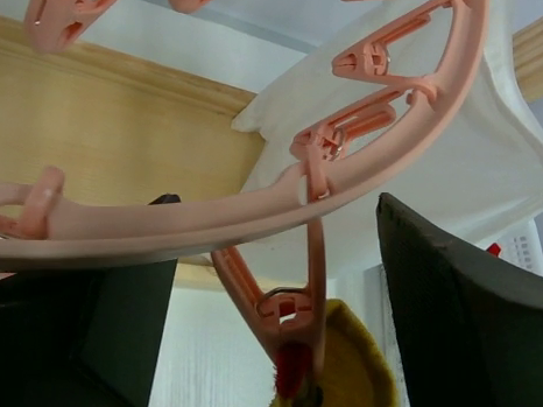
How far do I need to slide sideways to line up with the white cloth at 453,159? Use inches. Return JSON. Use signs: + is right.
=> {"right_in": 4.7}
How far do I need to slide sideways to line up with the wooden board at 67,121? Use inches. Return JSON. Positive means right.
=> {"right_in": -8.9}
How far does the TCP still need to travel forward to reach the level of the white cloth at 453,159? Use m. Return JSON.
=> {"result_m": 0.107}
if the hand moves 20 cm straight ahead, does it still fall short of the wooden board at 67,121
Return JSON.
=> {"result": true}
